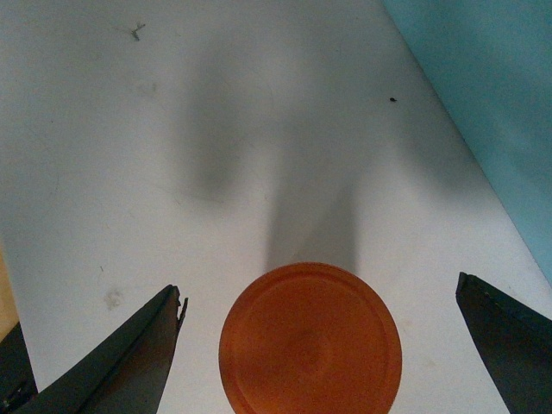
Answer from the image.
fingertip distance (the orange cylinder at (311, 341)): 19 millimetres
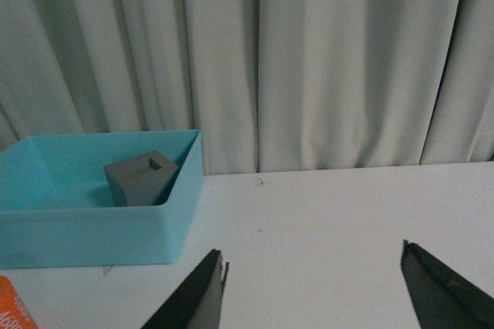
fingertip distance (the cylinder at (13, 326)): 374 millimetres
